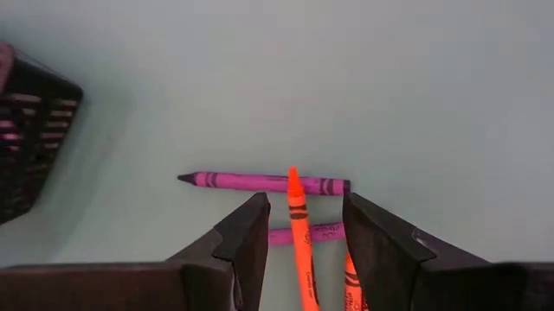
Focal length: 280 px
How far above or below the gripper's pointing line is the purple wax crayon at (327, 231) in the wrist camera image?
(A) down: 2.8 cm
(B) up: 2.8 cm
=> A
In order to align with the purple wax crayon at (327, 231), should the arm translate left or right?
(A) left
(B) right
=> B
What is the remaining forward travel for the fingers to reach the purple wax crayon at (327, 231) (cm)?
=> 2.3 cm
